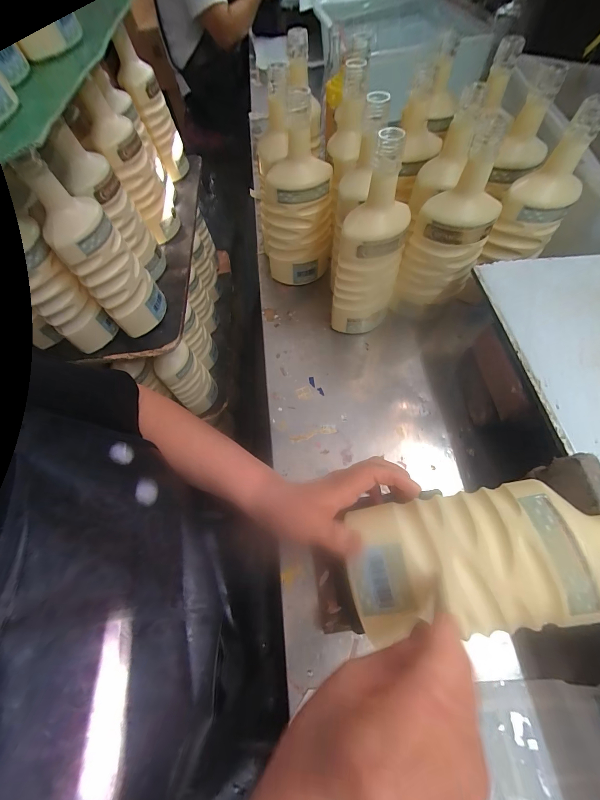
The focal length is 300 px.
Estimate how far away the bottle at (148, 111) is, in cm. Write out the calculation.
Edge pixels: (113, 34), (187, 173)
Physical size ≈ 28.5 cm
Apparent size = √((187 - 113)² + (173 - 34)²) = 157 px
Depth = focal length · physical size / apparent size = 300 · 28.5 / 157 = 54.5 cm
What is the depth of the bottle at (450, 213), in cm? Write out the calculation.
Edge pixels: (505, 112), (411, 314)
Physical size ≈ 30.4 cm
Apparent size = √((505 - 411)² + (314 - 112)²) = 223 px
Depth = focal length · physical size / apparent size = 300 · 30.4 / 223 = 40.9 cm
